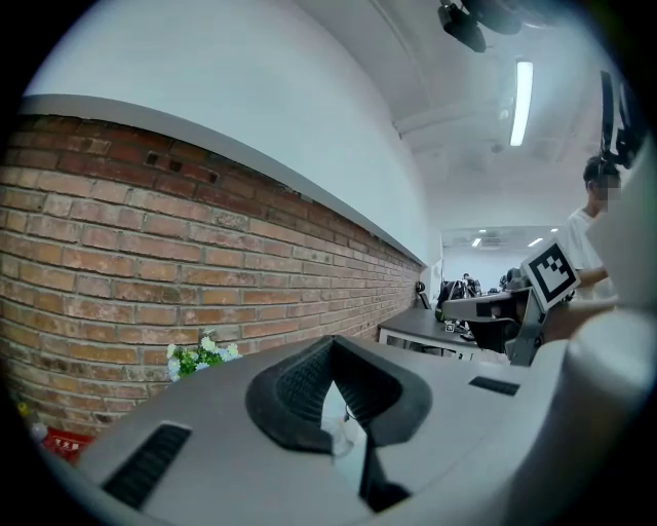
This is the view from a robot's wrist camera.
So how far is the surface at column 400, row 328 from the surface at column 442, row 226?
roughly 89.2 inches
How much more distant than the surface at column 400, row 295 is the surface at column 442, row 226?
The surface at column 442, row 226 is farther by 29.2 inches.
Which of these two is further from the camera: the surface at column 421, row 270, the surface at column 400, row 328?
The farther one is the surface at column 421, row 270.
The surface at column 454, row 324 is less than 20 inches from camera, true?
Nope
